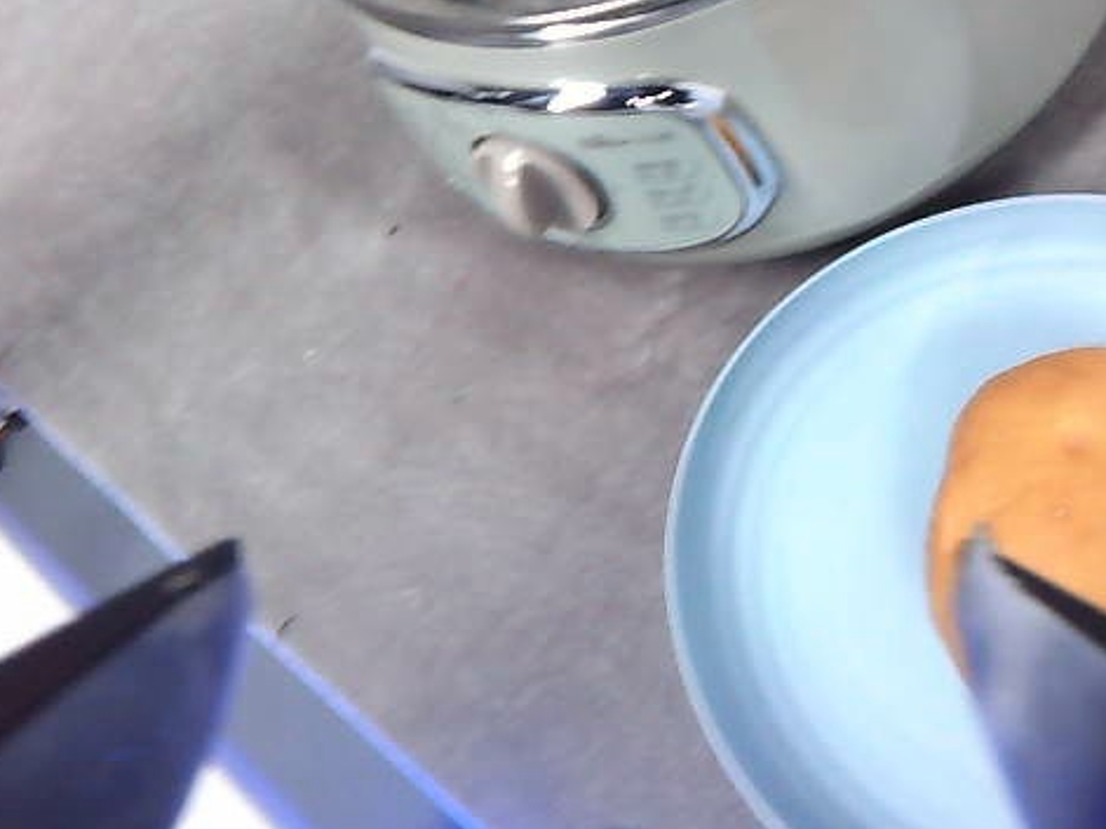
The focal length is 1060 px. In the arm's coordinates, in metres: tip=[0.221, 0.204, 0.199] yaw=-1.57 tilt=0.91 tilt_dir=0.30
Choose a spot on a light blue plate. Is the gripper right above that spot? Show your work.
Light blue plate: at (827, 693)
Spot straight below the gripper: (839, 759)
Offset right in the image ≈ -0.001 m
Offset up in the image ≈ 0.018 m
Image right, in the arm's axes = (cos(yaw), sin(yaw)) = (cos(-1.57), sin(-1.57)) = (0.001, -1.000)
Image up, in the arm's axes = (-sin(yaw), cos(yaw)) = (1.000, 0.001)
Move = offset right * image right + offset up * image up = -0.001 * (0.001, -1.000) + 0.018 * (1.000, 0.001) = (0.018, 0.001) m
Goal = tip + move = (0.221, 0.204) + (0.018, 0.001) = (0.239, 0.205) m
Length of the move = sqrt(0.018^2 + 0.001^2) = 0.018 m
Lined up (within 0.02 m)? 0.018 < 0.02, so yes
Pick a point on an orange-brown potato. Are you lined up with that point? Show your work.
Orange-brown potato: at (1071, 454)
Spot straight below the gripper: (839, 759)
Offset right in the image ≈ 0.068 m
Offset up in the image ≈ 0.056 m
Image right, in the arm's axes = (cos(yaw), sin(yaw)) = (cos(-1.57), sin(-1.57)) = (0.001, -1.000)
Image up, in the arm's axes = (-sin(yaw), cos(yaw)) = (1.000, 0.001)
Move = offset right * image right + offset up * image up = 0.068 * (0.001, -1.000) + 0.056 * (1.000, 0.001) = (0.056, -0.068) m
Goal = tip + move = (0.221, 0.204) + (0.056, -0.068) = (0.277, 0.136) m
Length of the move = sqrt(0.056^2 + (-0.068)^2) = 0.088 m
Lined up (within 0.02 m)? 0.088 >= 0.02, so no
